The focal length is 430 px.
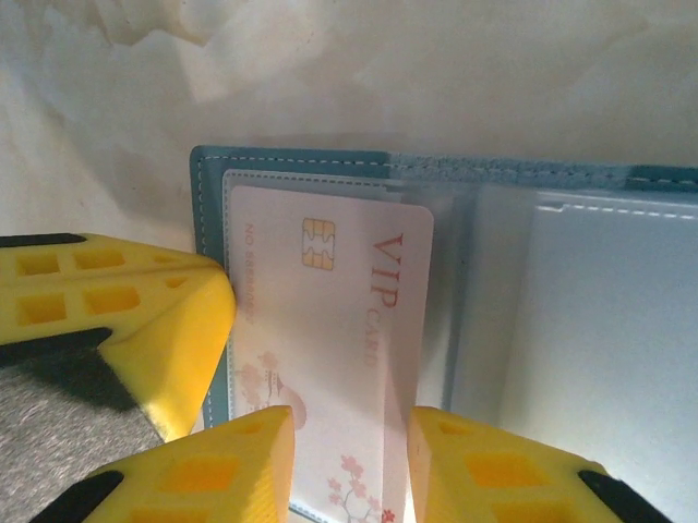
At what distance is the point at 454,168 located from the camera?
0.284 feet

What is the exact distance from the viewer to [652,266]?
0.072m

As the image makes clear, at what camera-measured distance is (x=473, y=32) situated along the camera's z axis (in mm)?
80

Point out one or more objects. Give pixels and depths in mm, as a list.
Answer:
- pale pink VIP card (328, 316): 101 mm

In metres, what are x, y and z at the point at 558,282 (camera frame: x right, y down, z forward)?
(0.039, 0.003, 0.079)

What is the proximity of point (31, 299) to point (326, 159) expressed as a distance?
6.7 cm

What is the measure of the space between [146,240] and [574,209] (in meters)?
0.119

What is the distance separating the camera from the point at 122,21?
117mm

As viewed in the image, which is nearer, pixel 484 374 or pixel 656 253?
pixel 656 253

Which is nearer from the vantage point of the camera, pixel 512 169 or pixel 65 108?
pixel 512 169

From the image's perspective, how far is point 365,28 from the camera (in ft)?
0.292

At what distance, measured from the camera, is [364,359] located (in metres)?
0.099

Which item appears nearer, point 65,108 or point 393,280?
point 393,280

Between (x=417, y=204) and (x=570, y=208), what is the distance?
0.028 meters

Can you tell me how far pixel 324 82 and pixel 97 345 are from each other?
0.232 feet

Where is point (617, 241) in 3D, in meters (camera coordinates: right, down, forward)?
(0.047, -0.004, 0.074)

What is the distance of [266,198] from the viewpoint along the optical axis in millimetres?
104

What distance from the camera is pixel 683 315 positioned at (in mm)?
70
